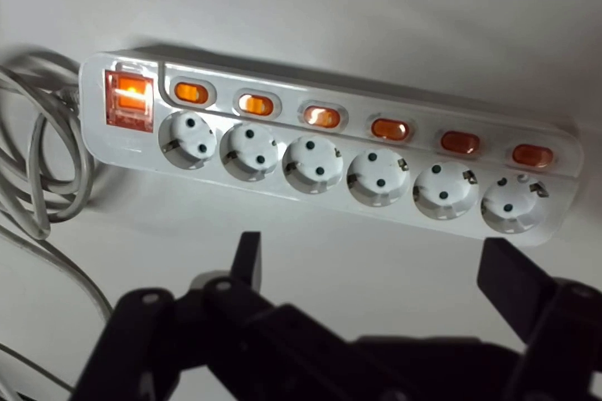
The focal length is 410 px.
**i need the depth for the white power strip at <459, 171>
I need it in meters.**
around 0.261 m

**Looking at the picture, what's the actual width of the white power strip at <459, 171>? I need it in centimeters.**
around 7.6 cm

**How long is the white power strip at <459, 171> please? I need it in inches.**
around 12.4 in

